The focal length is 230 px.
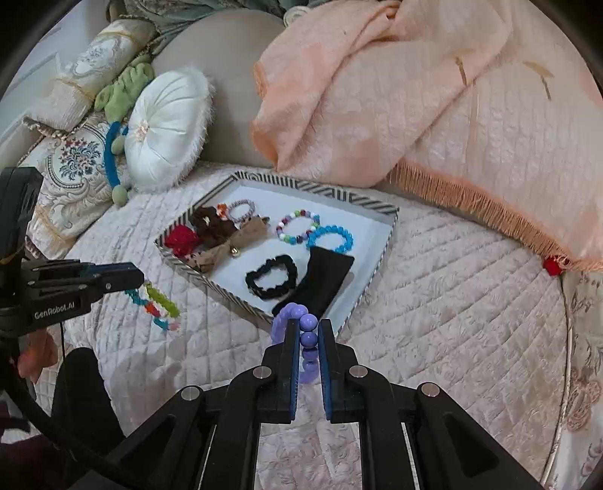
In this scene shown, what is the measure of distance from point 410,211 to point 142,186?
0.696 meters

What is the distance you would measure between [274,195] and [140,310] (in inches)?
12.16

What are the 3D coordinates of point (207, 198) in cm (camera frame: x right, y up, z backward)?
(-18.1, 13.1, -40.2)

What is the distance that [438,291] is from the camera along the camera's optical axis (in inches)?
10.22

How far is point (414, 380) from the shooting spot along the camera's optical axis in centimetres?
19.8

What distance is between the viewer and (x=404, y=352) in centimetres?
22.0

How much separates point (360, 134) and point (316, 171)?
123 millimetres

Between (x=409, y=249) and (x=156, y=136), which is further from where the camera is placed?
(x=156, y=136)

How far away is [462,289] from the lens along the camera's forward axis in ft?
0.837

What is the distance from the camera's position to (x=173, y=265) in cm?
34.2

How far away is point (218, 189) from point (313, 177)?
190mm

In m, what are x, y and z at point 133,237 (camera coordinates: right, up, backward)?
(-0.377, 0.067, -0.415)

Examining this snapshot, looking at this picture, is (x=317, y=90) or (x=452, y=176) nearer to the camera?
(x=452, y=176)

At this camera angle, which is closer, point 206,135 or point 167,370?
point 167,370

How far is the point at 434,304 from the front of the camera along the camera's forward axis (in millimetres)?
249

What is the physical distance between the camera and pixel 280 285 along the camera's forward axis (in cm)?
28.1

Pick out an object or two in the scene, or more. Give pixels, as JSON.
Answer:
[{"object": "purple bead bracelet", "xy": [308, 340]}, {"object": "multicolored charm bracelet", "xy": [156, 307]}]

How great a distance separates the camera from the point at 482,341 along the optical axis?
0.207 m
